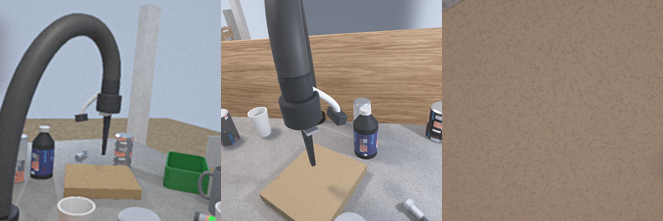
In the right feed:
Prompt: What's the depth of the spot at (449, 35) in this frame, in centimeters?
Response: 15.3

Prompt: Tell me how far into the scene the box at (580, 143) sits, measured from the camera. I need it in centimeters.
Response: 15.6

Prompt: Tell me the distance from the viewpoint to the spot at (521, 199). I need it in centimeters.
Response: 16.5

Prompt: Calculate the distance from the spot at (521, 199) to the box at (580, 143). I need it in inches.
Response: 1.7

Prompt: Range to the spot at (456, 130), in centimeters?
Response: 16.1

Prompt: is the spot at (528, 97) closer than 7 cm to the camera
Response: nope

